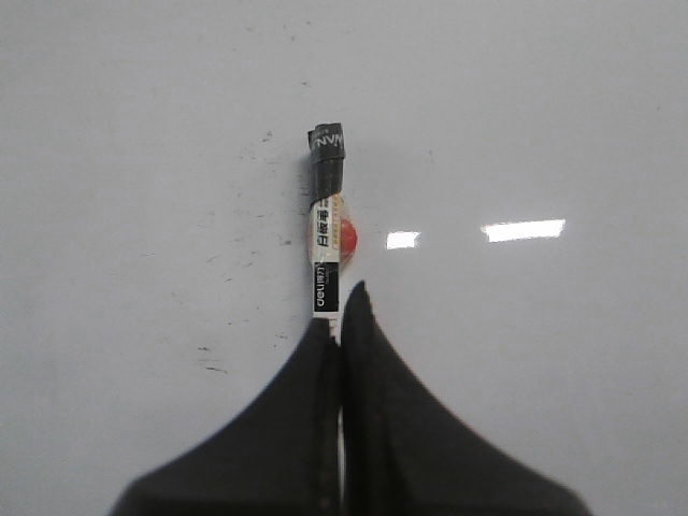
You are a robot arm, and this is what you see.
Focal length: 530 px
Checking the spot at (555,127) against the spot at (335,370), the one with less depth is the spot at (335,370).
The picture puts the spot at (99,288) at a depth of 0.337 m.
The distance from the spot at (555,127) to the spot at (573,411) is 0.174 m.
